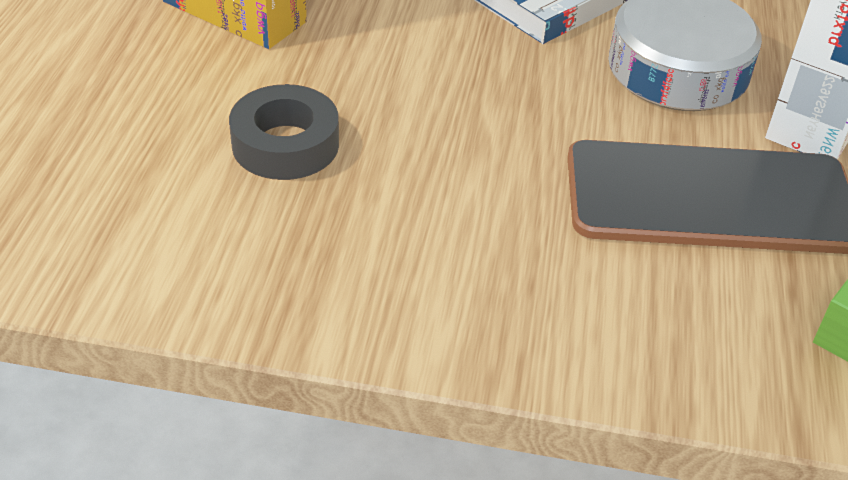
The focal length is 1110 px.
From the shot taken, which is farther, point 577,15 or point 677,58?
point 577,15

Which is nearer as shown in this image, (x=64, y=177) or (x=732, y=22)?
(x=64, y=177)

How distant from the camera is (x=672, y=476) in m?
0.499

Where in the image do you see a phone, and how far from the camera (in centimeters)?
[708,196], 58.1 centimeters

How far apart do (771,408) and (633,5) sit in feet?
0.890

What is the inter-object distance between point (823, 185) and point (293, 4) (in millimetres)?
323

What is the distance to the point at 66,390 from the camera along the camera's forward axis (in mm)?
1555

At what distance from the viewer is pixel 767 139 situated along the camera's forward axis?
0.630 meters

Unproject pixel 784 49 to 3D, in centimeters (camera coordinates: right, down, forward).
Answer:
(22.5, -11.9, 69.4)

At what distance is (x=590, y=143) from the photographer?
608 mm

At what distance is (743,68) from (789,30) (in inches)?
3.99

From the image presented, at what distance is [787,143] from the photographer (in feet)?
2.045

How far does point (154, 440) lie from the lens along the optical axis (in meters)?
1.502

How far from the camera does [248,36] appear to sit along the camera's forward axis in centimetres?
67.4

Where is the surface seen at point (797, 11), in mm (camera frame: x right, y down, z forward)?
(244, -149, 726)

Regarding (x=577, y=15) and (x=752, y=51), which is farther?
(x=577, y=15)

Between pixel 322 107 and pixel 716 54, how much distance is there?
0.223m

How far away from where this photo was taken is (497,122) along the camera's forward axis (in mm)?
631
